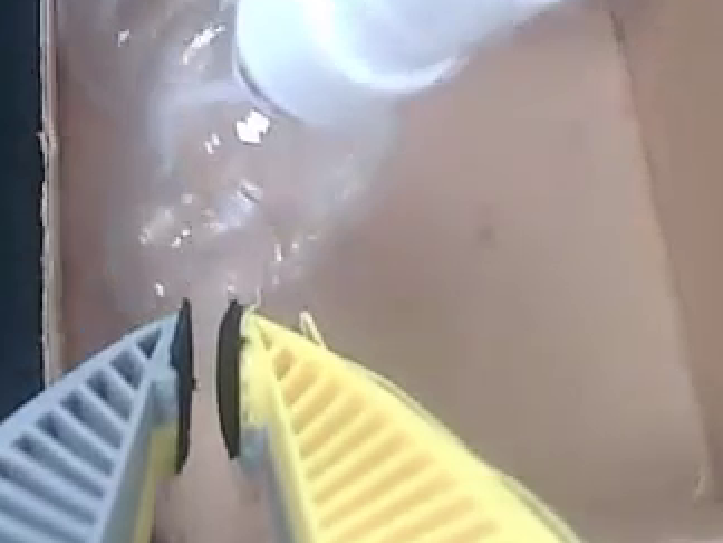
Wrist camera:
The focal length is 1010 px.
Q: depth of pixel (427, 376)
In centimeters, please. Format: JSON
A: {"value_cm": 23.5}
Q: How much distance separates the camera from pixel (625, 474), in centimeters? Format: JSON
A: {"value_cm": 24.3}
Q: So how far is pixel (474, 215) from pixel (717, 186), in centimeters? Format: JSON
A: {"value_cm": 6.0}
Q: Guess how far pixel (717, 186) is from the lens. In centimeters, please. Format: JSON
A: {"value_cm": 25.3}
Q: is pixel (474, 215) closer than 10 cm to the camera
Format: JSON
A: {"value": false}
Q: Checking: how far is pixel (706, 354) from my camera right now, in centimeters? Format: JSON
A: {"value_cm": 25.4}
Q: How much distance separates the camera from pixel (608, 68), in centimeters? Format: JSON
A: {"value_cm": 26.9}
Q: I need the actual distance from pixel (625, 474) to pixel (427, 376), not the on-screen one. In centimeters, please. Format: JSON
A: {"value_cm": 5.2}
